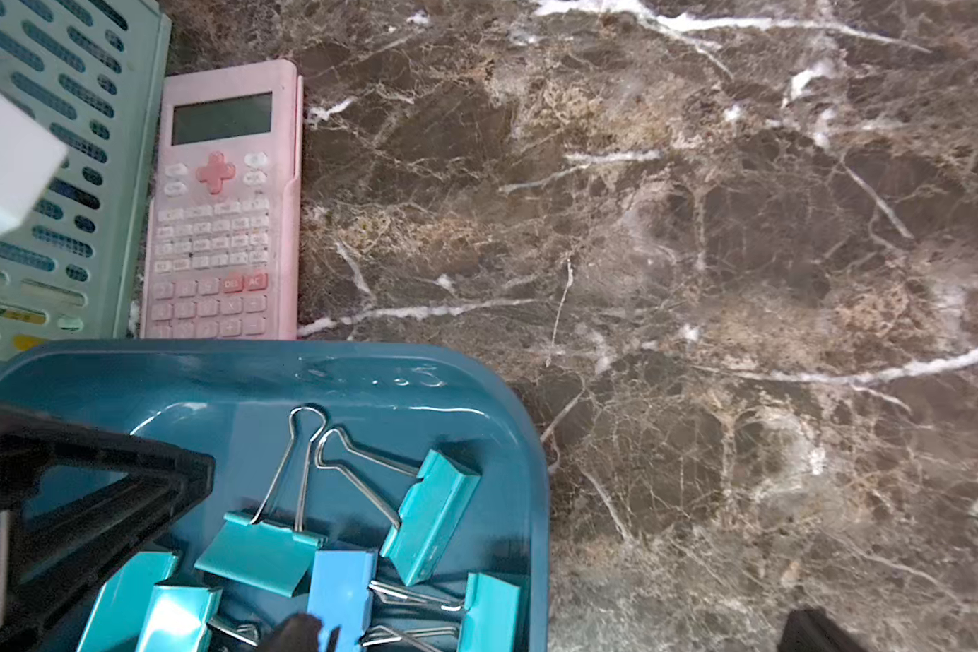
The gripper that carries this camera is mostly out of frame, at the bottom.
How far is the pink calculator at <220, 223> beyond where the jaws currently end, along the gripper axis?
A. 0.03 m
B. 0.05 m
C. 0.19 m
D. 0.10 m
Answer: C
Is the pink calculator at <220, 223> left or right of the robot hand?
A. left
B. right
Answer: A
